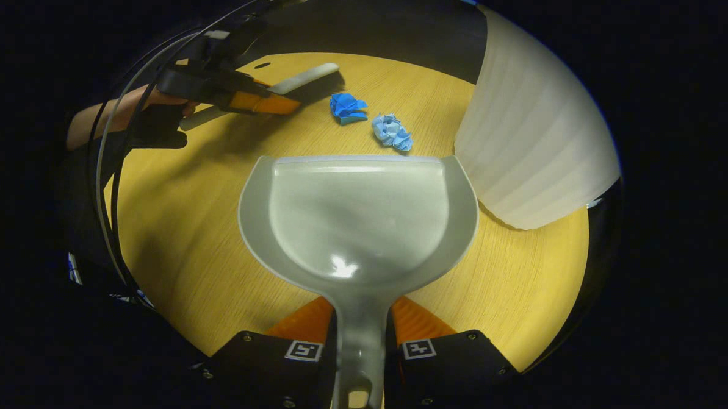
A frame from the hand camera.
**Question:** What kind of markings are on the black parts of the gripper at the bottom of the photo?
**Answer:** Square black-and-white coded markers

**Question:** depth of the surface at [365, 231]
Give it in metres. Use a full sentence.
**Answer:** From the viewpoint of this photo, the surface at [365, 231] is 0.166 meters away.

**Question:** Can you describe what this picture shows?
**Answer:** A gripper holds a pale dustpan over a wooden table with two crumpled blue pieces on it, a white ribbed object to the right, and a second gripper with orange fingers holding a pale tool at the upper left.

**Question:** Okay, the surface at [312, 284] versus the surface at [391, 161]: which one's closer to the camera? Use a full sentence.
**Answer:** Comparing the surface at [312, 284] with the surface at [391, 161], the nearer to the camera is the surface at [312, 284].

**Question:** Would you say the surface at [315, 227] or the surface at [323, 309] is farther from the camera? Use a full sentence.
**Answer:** Given the surface at [315, 227] and the surface at [323, 309], the farther one from the lens is the surface at [315, 227].

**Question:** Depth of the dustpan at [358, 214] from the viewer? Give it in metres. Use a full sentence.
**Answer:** The dustpan at [358, 214] sits 0.173 meters from the camera.

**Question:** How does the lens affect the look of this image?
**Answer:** It is a wide fisheye view with curved edges and dark corners.

